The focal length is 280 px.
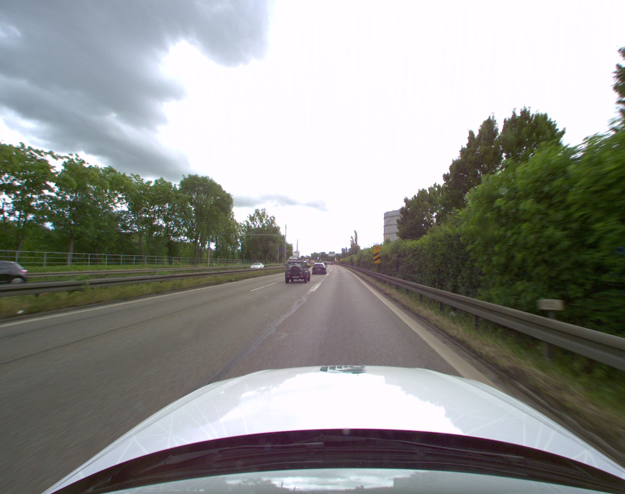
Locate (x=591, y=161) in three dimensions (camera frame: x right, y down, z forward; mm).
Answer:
(3631, -1094, 3319)

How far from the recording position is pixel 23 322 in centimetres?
796

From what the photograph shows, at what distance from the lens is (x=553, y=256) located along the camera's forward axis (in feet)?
12.4

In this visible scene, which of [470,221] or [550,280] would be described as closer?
[550,280]

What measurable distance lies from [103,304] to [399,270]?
532 inches

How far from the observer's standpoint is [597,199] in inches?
124

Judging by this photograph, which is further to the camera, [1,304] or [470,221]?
[1,304]

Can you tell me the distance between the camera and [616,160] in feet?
9.43

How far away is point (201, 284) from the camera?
60.9ft

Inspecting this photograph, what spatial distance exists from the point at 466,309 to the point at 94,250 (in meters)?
47.2

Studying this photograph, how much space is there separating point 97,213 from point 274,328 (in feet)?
117

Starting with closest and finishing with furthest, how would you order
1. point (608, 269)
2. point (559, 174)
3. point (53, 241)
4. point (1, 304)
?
point (608, 269)
point (559, 174)
point (1, 304)
point (53, 241)

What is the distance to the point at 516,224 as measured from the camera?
15.3ft

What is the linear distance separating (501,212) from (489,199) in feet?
1.67

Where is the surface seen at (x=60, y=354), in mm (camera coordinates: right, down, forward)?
(-4275, 1831, 5124)

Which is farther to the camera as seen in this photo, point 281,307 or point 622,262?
point 281,307

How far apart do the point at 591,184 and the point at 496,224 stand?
1.75 metres

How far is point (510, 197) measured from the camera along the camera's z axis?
16.1 ft

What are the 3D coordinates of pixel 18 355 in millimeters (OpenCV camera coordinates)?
(-4938, 1829, 5143)

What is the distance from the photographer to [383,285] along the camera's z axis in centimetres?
1592

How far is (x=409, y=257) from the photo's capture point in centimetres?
1366

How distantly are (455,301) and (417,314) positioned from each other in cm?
140

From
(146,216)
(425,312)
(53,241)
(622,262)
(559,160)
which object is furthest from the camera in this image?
(146,216)
